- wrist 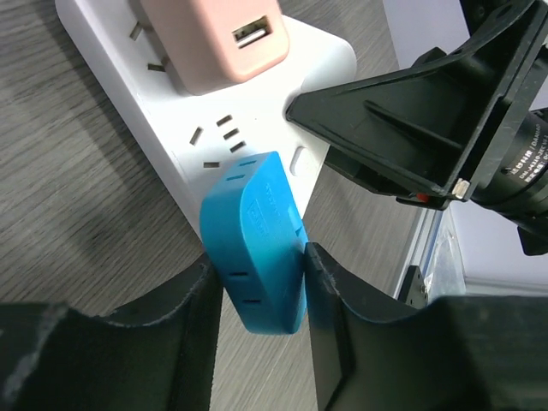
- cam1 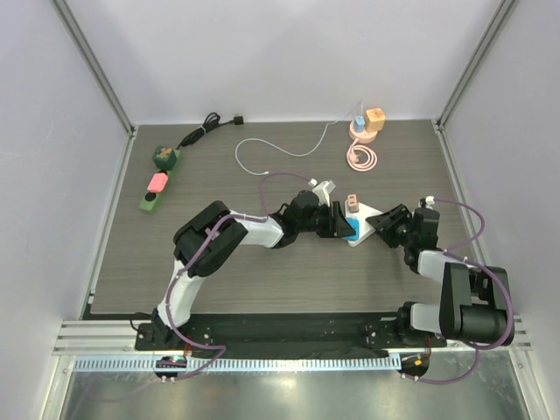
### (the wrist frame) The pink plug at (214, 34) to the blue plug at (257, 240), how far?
Approximately 61 mm

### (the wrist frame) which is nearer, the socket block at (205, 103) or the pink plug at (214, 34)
The pink plug

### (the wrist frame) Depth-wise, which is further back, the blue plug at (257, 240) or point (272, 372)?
Point (272, 372)

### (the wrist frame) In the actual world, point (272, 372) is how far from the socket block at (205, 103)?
Approximately 172 mm

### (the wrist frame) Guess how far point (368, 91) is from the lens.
Approximately 159 mm

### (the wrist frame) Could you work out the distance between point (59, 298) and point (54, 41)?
Approximately 96 mm

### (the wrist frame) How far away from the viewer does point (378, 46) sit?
Approximately 371 mm

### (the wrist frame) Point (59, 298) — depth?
Approximately 124 mm

